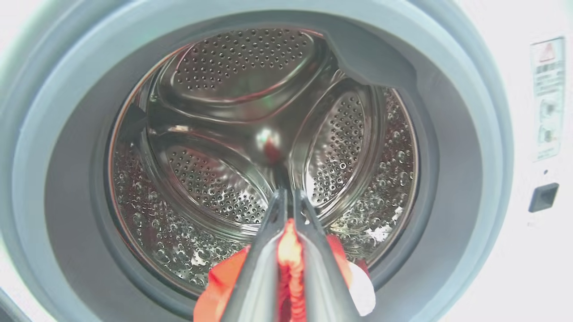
Input: How far off is the spot at pixel <478, 67> from whoever took this picture?
Output: 9.7 centimetres
Input: how far away is the spot at pixel <403, 302> from the camera in this shot
Output: 16.6 centimetres
Input: What is the depth value of the spot at pixel <470, 281>?
Output: 13.8 centimetres
Input: From the viewpoint of this shot, is the spot at pixel <457, 136> under 17 centimetres away? (Y/N)
Output: Y
Input: What is the depth value of the spot at pixel <449, 24>?
Output: 9.1 centimetres
Input: camera to the spot at pixel <438, 310> distance pls
Output: 15.0 centimetres
Input: Give an estimate of the distance between the spot at pixel <403, 302> and the spot at pixel <428, 22>.
Output: 18.4 centimetres
Input: How far into the scene is the spot at pixel <428, 22>, counting from the camera?
Output: 9.0 centimetres
